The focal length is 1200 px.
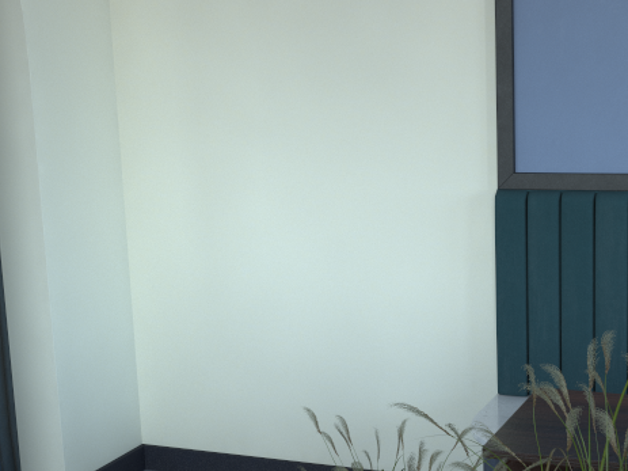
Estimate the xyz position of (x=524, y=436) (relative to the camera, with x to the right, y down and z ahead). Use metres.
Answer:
(0.48, 0.46, 2.72)

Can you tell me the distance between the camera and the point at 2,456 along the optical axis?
451 cm

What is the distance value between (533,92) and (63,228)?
5.66 ft

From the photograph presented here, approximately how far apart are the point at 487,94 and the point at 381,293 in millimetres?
806

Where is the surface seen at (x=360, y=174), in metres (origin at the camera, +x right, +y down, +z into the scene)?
(0.16, -0.21, 4.24)

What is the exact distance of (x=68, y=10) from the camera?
434 cm

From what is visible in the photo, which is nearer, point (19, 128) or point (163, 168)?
point (19, 128)

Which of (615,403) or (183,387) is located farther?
(183,387)

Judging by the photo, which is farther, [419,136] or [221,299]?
[221,299]

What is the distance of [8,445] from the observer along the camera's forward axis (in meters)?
4.52

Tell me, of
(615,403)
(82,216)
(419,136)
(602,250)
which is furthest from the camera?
(82,216)

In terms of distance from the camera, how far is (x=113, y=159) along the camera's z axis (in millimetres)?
4609

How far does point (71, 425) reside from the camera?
441 centimetres

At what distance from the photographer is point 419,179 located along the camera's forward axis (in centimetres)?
415

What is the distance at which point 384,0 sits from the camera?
4097mm

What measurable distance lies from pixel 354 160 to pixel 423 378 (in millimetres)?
809

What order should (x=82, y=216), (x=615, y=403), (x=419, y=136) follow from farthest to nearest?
(x=82, y=216), (x=419, y=136), (x=615, y=403)

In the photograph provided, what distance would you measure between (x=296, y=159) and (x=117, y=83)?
31.2 inches

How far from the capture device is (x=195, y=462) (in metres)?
4.71

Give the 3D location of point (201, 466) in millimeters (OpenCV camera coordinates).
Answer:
(-441, 904, 4706)

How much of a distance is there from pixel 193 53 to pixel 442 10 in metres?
0.97

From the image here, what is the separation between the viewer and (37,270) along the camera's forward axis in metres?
4.28

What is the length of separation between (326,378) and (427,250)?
2.11 feet
